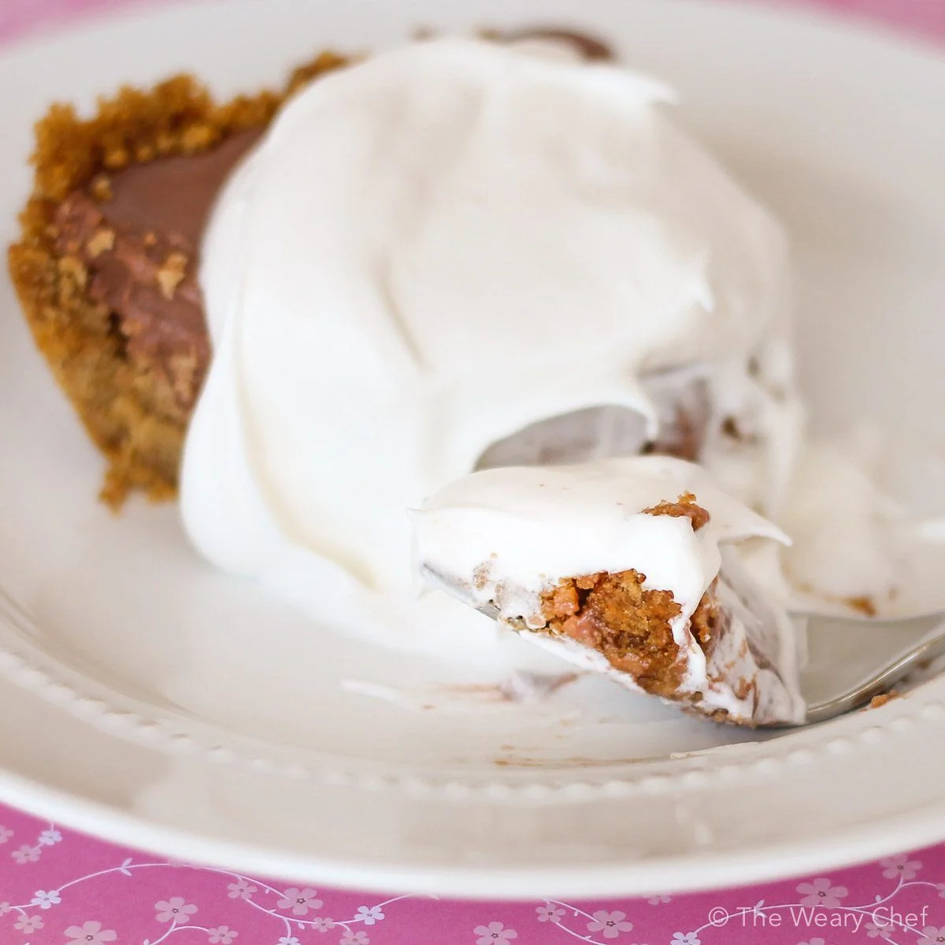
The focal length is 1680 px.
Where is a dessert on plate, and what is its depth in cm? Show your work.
Location: (435, 343)
Endpoints: (38, 173), (787, 491)
Apparent size = √((787 − 38)² + (491 − 173)²) = 814 px
Real size ≈ 10.5 cm
Distance from the camera = focal length × real size ÷ apparent size = 1680 × 10.5 ÷ 814 = 21.7 cm
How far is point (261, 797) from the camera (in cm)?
17.5
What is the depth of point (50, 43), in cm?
27.9
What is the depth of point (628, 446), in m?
0.217
